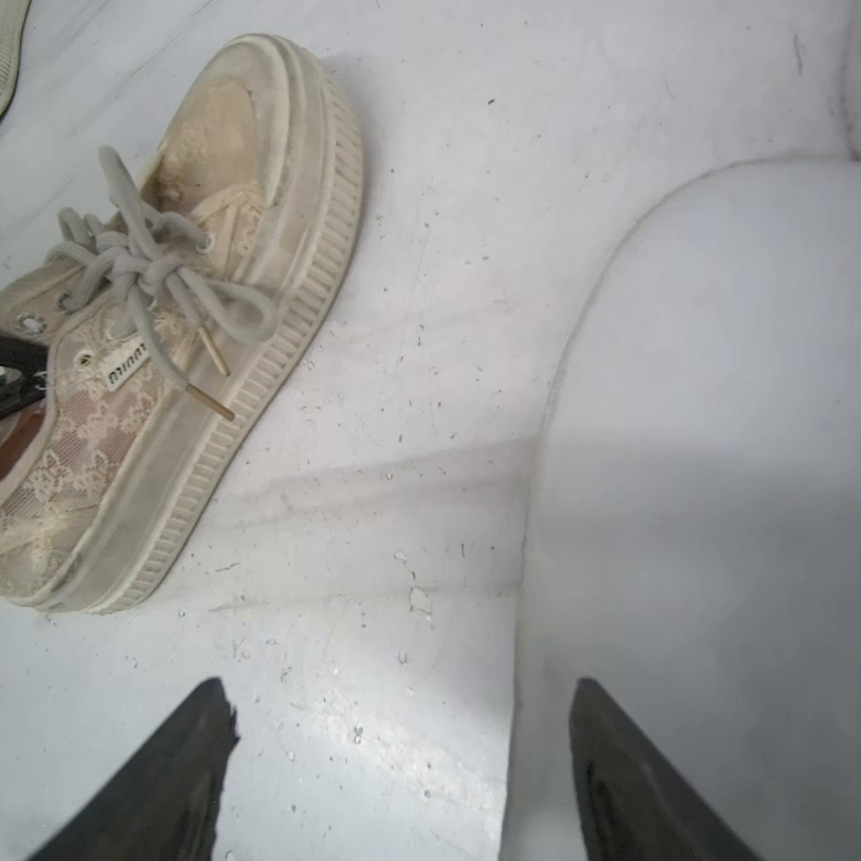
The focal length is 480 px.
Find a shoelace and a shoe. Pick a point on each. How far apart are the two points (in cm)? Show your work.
Shoelace: at (124, 258), depth ≈ 18.1 cm
Shoe: at (57, 521), depth ≈ 18.2 cm
Gap across the image ≈ 9.6 cm
Depth gap = 18.2 - 18.1 = 0.1 cm
Total distance = √(gap across the image² + depth gap²) = √(9.6² + 0.1²) = 9.6 cm
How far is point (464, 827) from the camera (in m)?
0.143
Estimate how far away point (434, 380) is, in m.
0.178
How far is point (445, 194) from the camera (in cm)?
19.4
